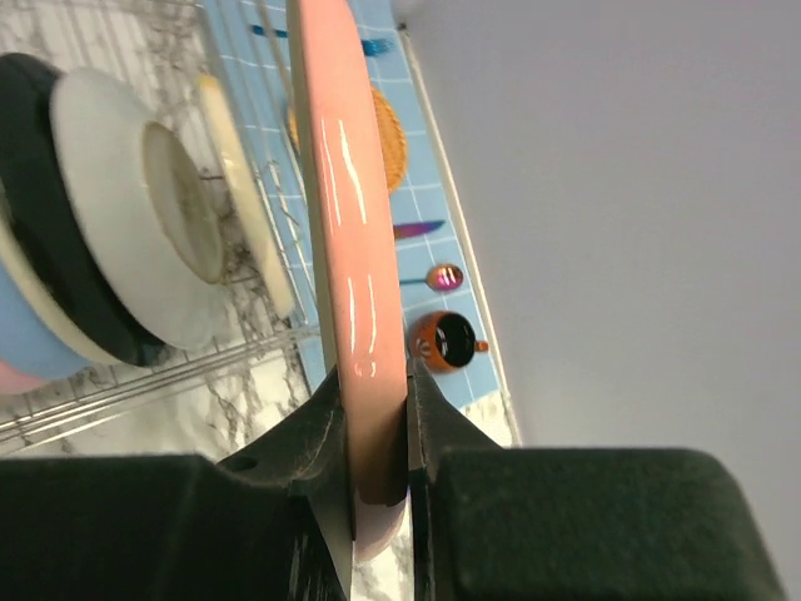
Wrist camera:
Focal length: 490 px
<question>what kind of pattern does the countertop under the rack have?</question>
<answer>White marble with dark veins</answer>
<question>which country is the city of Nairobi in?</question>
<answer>Kenya</answer>
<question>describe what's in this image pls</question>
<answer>A dark gripper holds a pink plate edge-on above a metal dish rack with several plates, next to a blue mat with a mug and utensils on a marble-look counter.</answer>
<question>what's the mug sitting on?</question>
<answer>A light blue gridded mat</answer>
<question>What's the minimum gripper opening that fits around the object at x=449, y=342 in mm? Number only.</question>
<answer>87</answer>
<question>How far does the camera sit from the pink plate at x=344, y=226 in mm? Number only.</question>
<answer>94</answer>
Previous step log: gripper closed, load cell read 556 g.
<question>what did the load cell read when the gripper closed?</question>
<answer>556 g</answer>
